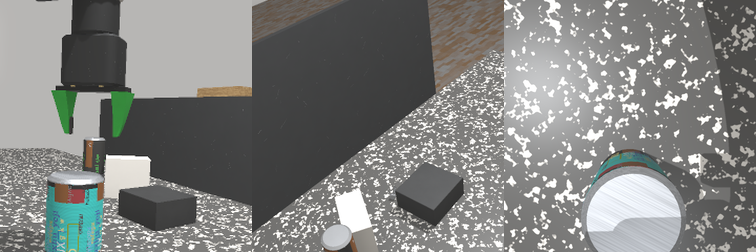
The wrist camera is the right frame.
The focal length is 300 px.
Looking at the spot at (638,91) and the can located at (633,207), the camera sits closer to the can located at (633,207).
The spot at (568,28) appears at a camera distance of 303 millimetres.
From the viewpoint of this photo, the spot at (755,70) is 308 millimetres away.
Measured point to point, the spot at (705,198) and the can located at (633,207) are 147 millimetres apart.
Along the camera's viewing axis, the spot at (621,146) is 306 millimetres out.
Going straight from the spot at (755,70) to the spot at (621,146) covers 156 millimetres.
